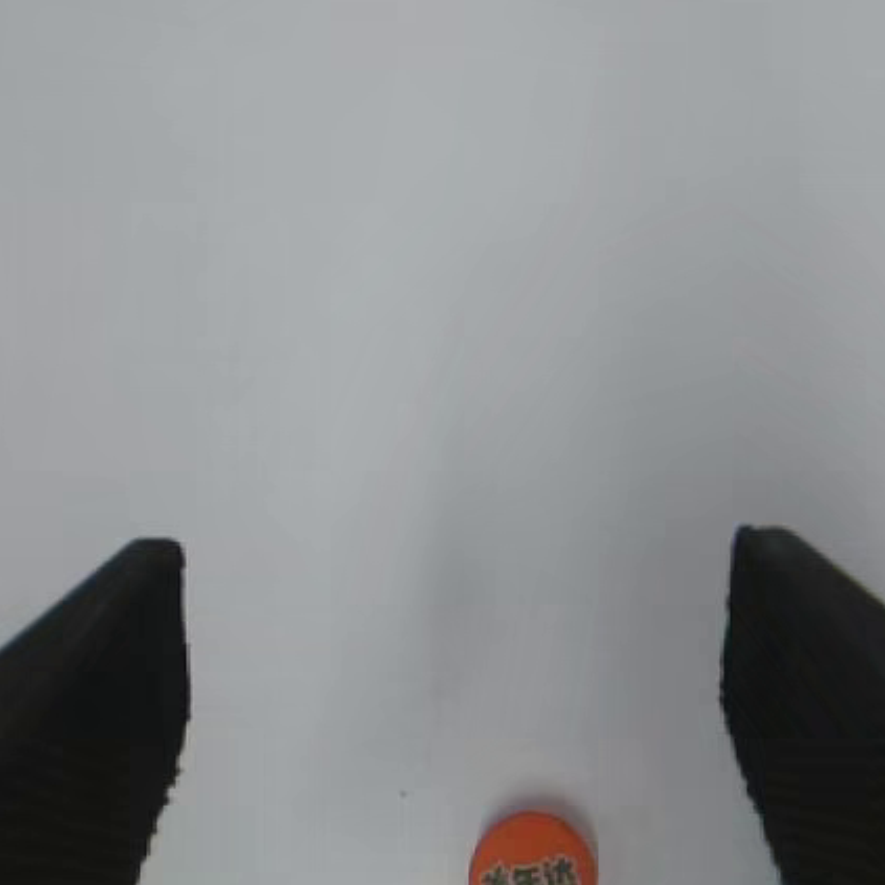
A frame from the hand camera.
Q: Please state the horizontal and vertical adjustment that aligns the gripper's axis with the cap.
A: Right: 0.017 m and down: 0.116 m
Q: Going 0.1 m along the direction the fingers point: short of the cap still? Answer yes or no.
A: No
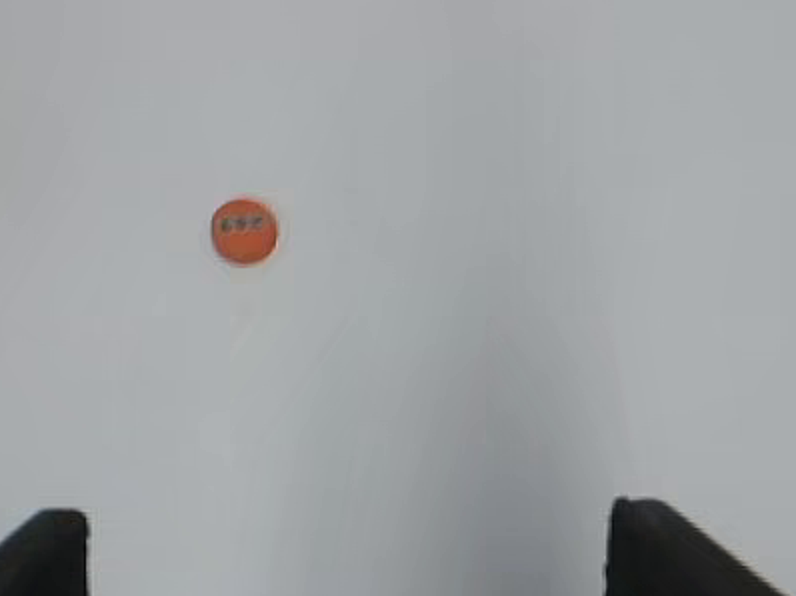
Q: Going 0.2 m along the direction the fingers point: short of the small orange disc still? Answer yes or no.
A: Yes
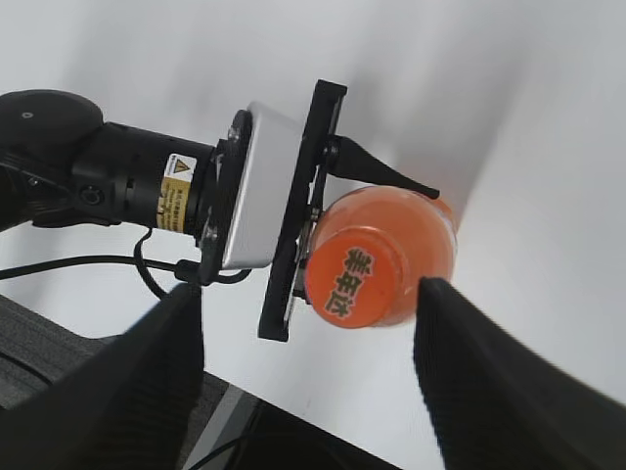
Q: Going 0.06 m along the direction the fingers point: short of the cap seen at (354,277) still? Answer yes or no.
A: No
